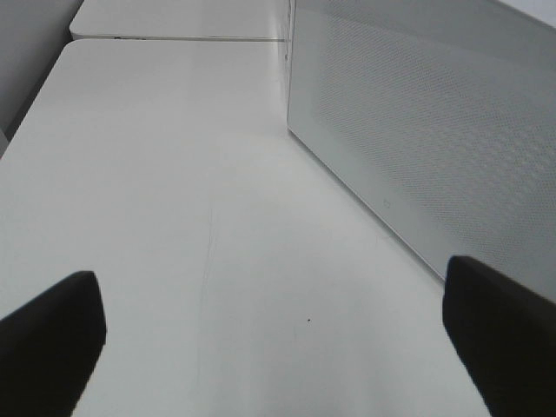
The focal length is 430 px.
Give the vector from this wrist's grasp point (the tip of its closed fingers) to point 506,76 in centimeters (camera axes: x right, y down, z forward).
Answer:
(12.9, -9.5, 12.2)

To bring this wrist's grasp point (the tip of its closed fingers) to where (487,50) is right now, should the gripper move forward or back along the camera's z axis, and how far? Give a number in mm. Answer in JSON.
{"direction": "forward", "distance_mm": 126}

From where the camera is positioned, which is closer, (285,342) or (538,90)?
(538,90)

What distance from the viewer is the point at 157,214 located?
41.3cm

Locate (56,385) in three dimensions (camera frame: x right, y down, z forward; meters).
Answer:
(-0.049, 0.044, 0.097)

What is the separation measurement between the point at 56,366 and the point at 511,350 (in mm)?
100

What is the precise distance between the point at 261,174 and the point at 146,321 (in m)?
0.182

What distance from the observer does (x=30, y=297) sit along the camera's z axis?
1.160 ft

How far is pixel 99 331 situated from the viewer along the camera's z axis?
11.9cm

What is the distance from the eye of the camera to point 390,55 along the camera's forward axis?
31.2cm

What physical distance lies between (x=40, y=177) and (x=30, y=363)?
41.0 centimetres

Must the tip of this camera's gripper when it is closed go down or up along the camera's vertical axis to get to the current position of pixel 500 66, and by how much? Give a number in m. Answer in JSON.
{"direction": "up", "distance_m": 0.101}

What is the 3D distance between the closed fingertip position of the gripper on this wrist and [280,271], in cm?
25.2

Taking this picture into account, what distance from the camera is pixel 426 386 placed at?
30.6cm

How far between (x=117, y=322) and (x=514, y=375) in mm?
311

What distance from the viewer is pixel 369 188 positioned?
0.399 metres

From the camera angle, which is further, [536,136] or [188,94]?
[188,94]

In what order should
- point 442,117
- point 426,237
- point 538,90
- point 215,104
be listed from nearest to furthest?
1. point 538,90
2. point 442,117
3. point 426,237
4. point 215,104

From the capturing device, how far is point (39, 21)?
0.610 m

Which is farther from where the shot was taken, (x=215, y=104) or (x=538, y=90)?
(x=215, y=104)

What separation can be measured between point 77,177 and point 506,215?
39.1 cm

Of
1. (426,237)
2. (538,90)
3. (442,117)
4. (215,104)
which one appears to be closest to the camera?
(538,90)

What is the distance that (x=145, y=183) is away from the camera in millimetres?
439

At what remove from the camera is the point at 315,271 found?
36.9 cm

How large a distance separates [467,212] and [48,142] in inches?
17.08

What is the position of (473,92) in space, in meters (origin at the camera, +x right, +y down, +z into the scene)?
(0.121, -0.060, 0.265)

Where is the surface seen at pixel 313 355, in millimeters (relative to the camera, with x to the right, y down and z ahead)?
(27, 124, 321)
